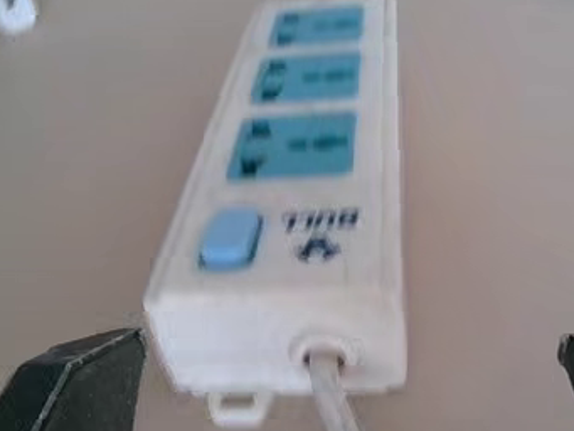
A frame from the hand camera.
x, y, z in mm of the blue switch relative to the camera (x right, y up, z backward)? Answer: (-18, 11, -159)
